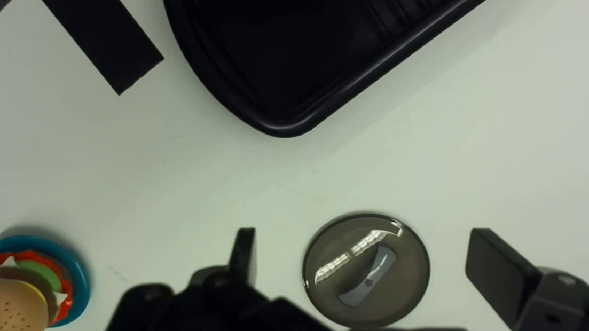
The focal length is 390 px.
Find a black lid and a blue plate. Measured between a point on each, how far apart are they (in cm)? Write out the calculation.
Black lid: pixel (365, 265), depth ≈ 35.2 cm
Blue plate: pixel (21, 243), depth ≈ 34.8 cm
Gap across the image ≈ 30.7 cm
Depth gap = 35.2 - 34.8 = 0.4 cm
Total distance = √(gap across the image² + depth gap²) = √(30.7² + 0.4²) = 30.7 cm
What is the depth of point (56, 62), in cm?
32.0
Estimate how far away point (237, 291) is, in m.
0.111
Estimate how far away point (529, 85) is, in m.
0.309
